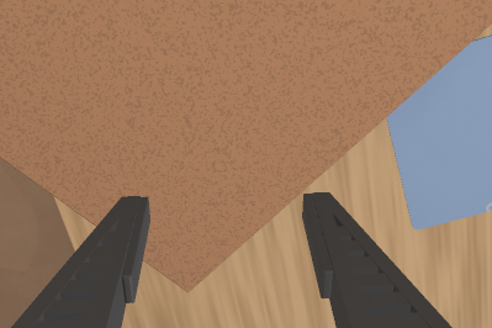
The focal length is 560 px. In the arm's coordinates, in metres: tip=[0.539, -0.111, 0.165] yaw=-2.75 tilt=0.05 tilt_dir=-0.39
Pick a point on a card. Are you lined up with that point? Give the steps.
Card: pixel (460, 138)
Going straight down, the gripper lands at: (231, 94)
Gap right in the picture ≈ 0.102 m
Gap up in the picture ≈ -0.040 m
Picture right, in the arm's axes = (cos(yaw), sin(yaw)) = (cos(-2.75), sin(-2.75)) = (-0.924, -0.382)
Picture up, in the arm's axes = (-sin(yaw), cos(yaw)) = (0.382, -0.924)
Move = gap right × picture right + gap up × picture up = 0.102 × (-0.924, -0.382) + (-0.040) × (0.382, -0.924) = (-0.110, -0.002) m
Goal = tip + move = (0.539, -0.111) + (-0.110, -0.002) = (0.429, -0.113) m
Distance to move = √((-0.110)² + (-0.002)²) = 0.110 m
Lined up (within 0.02 m)? 0.110 ≥ 0.02, so no
